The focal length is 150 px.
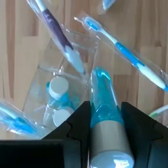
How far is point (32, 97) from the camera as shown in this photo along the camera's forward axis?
277 millimetres

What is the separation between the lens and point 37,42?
27.2cm

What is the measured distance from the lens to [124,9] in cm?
25.3

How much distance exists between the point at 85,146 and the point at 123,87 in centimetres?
20.5

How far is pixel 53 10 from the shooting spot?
10.50 inches

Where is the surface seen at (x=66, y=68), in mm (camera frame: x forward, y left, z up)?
(268, 30, 27)

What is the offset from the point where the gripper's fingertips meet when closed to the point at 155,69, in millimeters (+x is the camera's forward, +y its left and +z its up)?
(141, -105, 45)

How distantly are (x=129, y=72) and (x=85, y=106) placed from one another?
18.1 cm

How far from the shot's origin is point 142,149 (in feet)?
0.215

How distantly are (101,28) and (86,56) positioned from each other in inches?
2.11

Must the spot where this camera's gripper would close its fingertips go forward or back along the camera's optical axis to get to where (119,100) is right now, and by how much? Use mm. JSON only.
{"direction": "forward", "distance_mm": 151}

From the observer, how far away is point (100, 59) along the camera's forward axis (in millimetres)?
261

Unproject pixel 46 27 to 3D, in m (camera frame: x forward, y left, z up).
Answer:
(0.269, 0.066, 0.099)

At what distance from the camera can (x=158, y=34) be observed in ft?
0.813

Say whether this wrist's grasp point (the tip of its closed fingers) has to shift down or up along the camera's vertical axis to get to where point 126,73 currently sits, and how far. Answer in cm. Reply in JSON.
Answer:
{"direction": "up", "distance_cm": 3.9}

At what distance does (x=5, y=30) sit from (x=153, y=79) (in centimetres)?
27.2

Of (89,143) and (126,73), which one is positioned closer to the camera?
(89,143)

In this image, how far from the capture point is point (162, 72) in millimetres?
249

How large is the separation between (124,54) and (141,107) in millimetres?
95

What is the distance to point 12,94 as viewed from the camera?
0.920 ft

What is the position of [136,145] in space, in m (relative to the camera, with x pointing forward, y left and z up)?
(0.073, -0.026, -0.030)

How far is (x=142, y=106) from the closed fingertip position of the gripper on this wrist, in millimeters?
170

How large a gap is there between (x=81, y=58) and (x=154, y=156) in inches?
8.75

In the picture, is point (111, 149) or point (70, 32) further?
point (70, 32)

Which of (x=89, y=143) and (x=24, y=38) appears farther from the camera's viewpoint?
(x=24, y=38)

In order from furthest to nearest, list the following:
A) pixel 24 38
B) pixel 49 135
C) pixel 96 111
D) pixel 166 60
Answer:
1. pixel 24 38
2. pixel 166 60
3. pixel 96 111
4. pixel 49 135

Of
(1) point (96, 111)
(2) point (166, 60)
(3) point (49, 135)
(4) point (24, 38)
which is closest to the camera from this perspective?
(3) point (49, 135)
